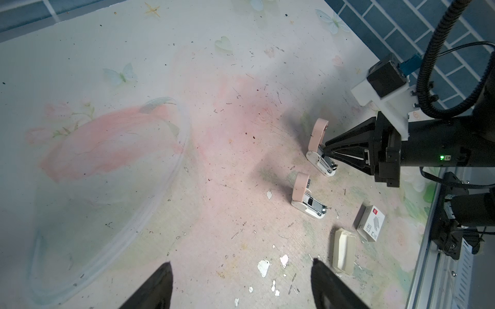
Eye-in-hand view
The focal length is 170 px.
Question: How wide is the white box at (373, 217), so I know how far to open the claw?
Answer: 3.8 cm.

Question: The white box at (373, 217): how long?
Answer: 6.0 cm.

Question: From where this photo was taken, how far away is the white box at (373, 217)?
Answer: 32.2 cm.

